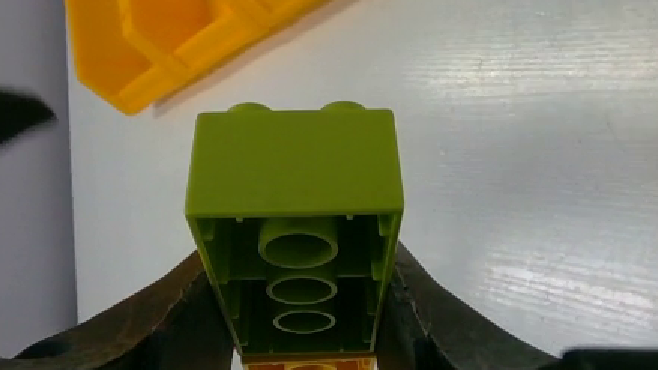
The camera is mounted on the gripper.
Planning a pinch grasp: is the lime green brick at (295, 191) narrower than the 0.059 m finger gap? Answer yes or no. Yes
